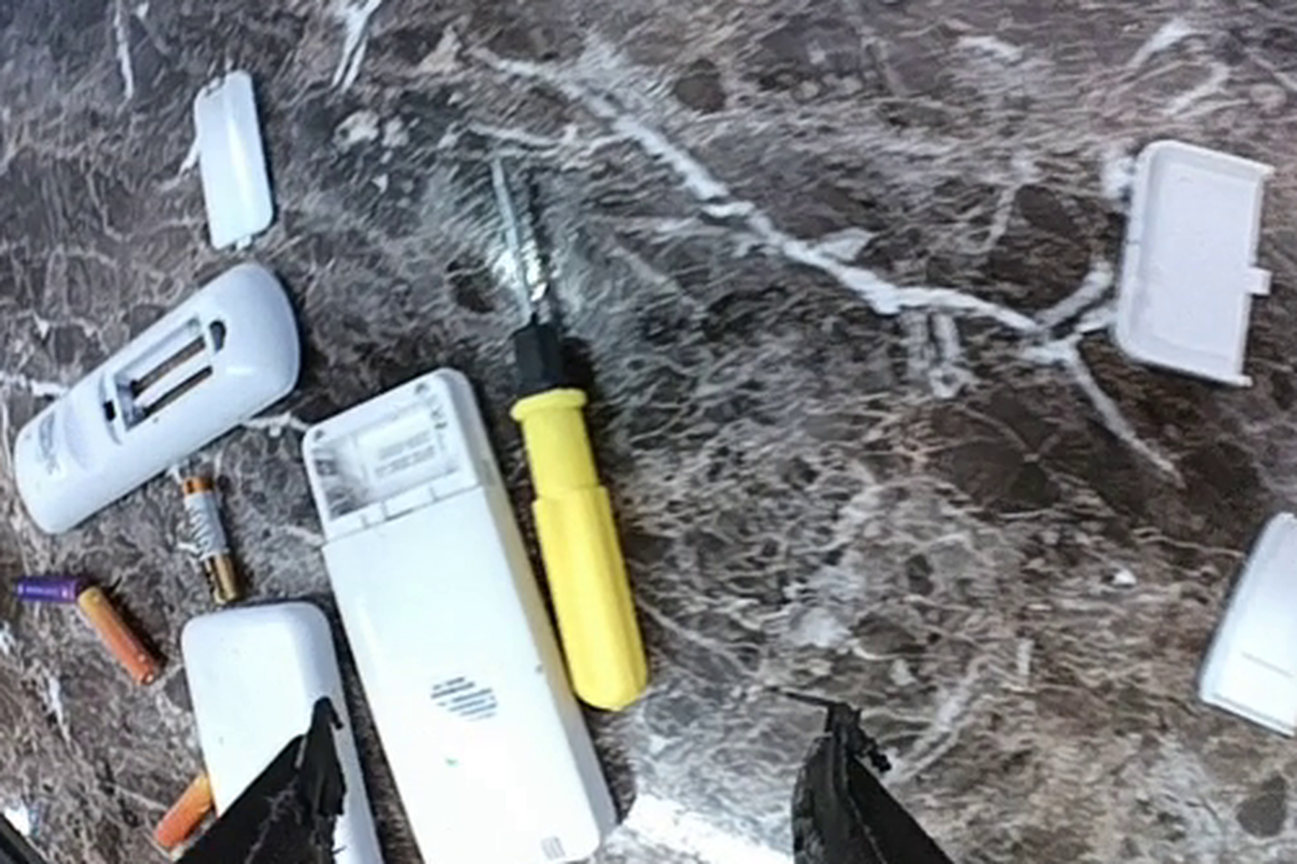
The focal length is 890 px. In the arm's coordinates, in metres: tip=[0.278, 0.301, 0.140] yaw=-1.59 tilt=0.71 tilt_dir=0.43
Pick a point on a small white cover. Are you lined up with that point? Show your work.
Small white cover: pixel (1272, 655)
Going straight down, the gripper lands at: (744, 626)
Error right in the image ≈ 0.137 m
Error up in the image ≈ -0.014 m
Image right, in the arm's axes = (cos(yaw), sin(yaw)) = (cos(-1.59), sin(-1.59)) = (-0.019, -1.000)
Image up, in the arm's axes = (-sin(yaw), cos(yaw)) = (1.000, -0.019)
Move = error right · image right + error up · image up = 0.137 · (-0.019, -1.000) + (-0.014) · (1.000, -0.019) = (-0.017, -0.137) m
Goal = tip + move = (0.278, 0.301) + (-0.017, -0.137) = (0.261, 0.164) m
Length of the move = √((-0.017)² + (-0.137)²) = 0.138 m
Lined up (within 0.02 m)? 0.138 ≥ 0.02, so no
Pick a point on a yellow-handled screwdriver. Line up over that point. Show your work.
Yellow-handled screwdriver: pixel (579, 546)
Going straight down, the gripper lands at: (744, 626)
Error right in the image ≈ -0.037 m
Error up in the image ≈ 0.021 m
Image right, in the arm's axes = (cos(yaw), sin(yaw)) = (cos(-1.59), sin(-1.59)) = (-0.019, -1.000)
Image up, in the arm's axes = (-sin(yaw), cos(yaw)) = (1.000, -0.019)
Move = error right · image right + error up · image up = -0.037 · (-0.019, -1.000) + 0.021 · (1.000, -0.019) = (0.022, 0.037) m
Goal = tip + move = (0.278, 0.301) + (0.022, 0.037) = (0.300, 0.338) m
Length of the move = √(0.022² + 0.037²) = 0.043 m
Lined up before the move (within 0.02 m)? 0.043 ≥ 0.02, so no
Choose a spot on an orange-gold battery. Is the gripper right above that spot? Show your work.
Orange-gold battery: pixel (112, 631)
Going straight down, the gripper lands at: (744, 626)
Error right in the image ≈ -0.217 m
Error up in the image ≈ -0.020 m
Image right, in the arm's axes = (cos(yaw), sin(yaw)) = (cos(-1.59), sin(-1.59)) = (-0.019, -1.000)
Image up, in the arm's axes = (-sin(yaw), cos(yaw)) = (1.000, -0.019)
Move = error right · image right + error up · image up = -0.217 · (-0.019, -1.000) + (-0.020) · (1.000, -0.019) = (-0.016, 0.217) m
Goal = tip + move = (0.278, 0.301) + (-0.016, 0.217) = (0.262, 0.518) m
Length of the move = √((-0.016)² + 0.217²) = 0.218 m
Lined up (within 0.02 m)? 0.218 ≥ 0.02, so no
